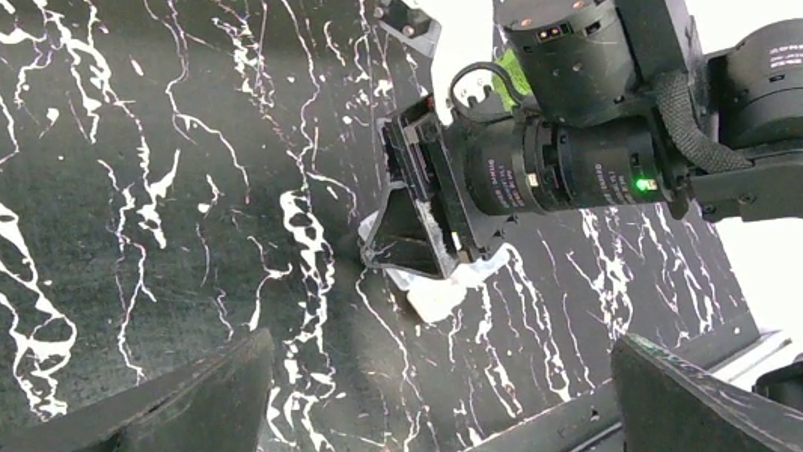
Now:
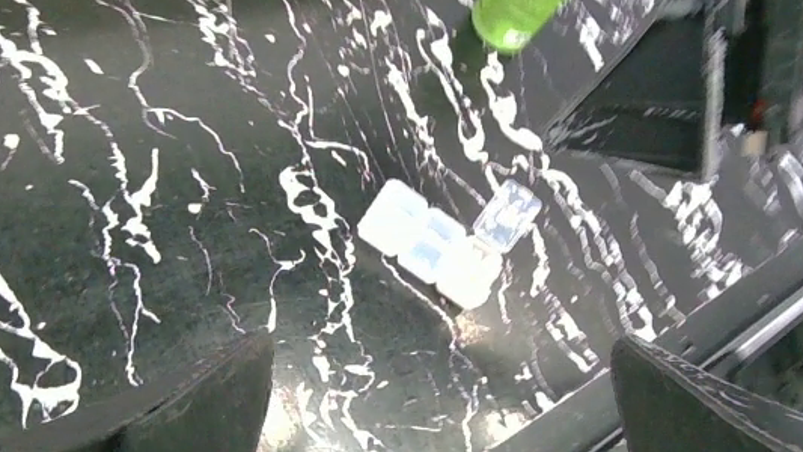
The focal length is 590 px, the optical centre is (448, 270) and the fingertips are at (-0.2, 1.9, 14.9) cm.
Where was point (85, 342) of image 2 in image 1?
[85, 306]
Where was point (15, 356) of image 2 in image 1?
[18, 306]
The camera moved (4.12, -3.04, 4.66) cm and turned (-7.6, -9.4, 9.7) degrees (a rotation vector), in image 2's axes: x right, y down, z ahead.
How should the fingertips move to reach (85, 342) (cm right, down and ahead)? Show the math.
Match in image 1: (85, 306)
Lens distortion: small
With the camera's turn undone = (85, 306) rotated by (7.6, 9.4, -9.7) degrees = (212, 276)
Parallax in x = 212 − 85 = 127 px
Pixels from centre = 212 − 448 = -236 px
Depth = (focal length × move right − pixels from centre × move ahead) / parallax = (590 × 4.12 − (-236) × 4.66) / 127 = (2430.8 − (-1099.76)) / 127 = 3530.56 / 127 = 27.8 cm
Right of the camera ≈ -17.3 cm
Down from the camera ≈ 3.4 cm
From the fingertips = (right, down, depth) − fingertips = (-17.3, 3.4, 27.8) − (-0.2, 1.9, 14.9) = (-17.1, 1.5, 12.9) cm
Is that point where the fingertips would close? no
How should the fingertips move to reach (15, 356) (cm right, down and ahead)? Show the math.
Match in image 1: (18, 306)
Lens distortion: small
With the camera's turn undone = (18, 306) rotated by (7.6, 9.4, -9.7) degrees = (158, 285)
Parallax in x = 158 − 15 = 143 px
Pixels from centre = 158 − 448 = -290 px
Depth = (focal length × move right − pixels from centre × move ahead) / parallax = (590 × 4.12 − (-290) × 4.66) / 143 = (2430.8 − (-1351.4)) / 143 = 3782.2 / 143 = 26.4 cm
Right of the camera ≈ -19.6 cm
Down from the camera ≈ 3.9 cm
From the fingertips = (right, down, depth) − fingertips = (-19.6, 3.9, 26.4) − (-0.2, 1.9, 14.9) = (-19.4, 2.0, 11.5) cm
Is that point where the fingertips would close? no
